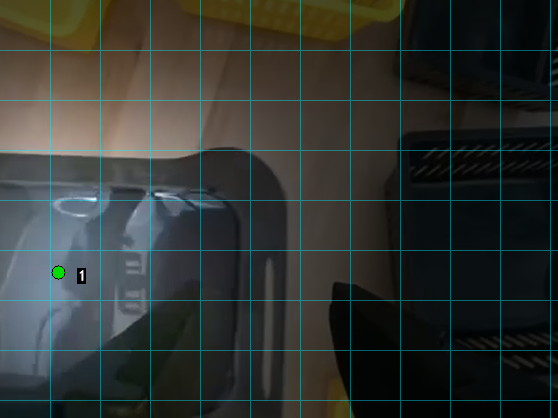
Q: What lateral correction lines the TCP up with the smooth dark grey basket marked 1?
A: 103 mm left
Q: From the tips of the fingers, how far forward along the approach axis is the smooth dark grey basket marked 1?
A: 113 mm
